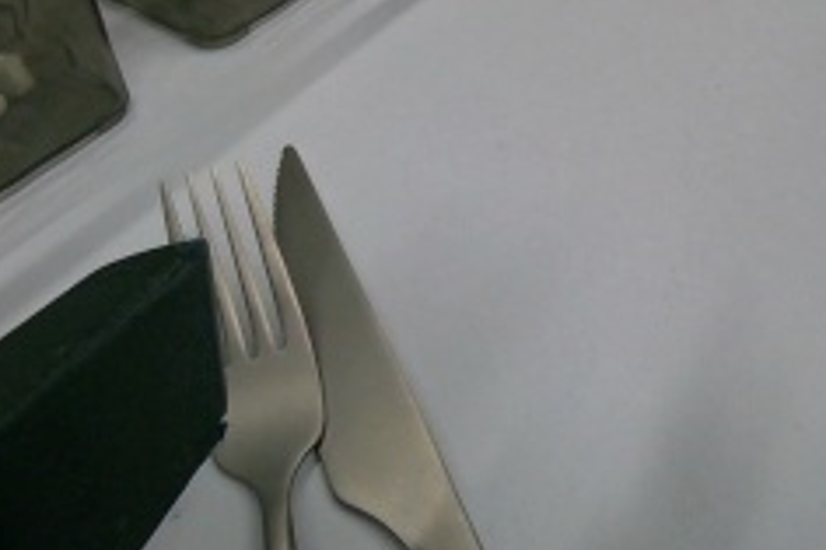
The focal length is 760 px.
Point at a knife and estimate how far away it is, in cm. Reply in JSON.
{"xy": [379, 453], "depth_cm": 14.7}
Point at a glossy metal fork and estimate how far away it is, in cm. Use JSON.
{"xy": [271, 373], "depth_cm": 15.7}
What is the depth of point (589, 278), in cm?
18.0
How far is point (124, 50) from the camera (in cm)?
22.3
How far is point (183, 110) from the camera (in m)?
0.208
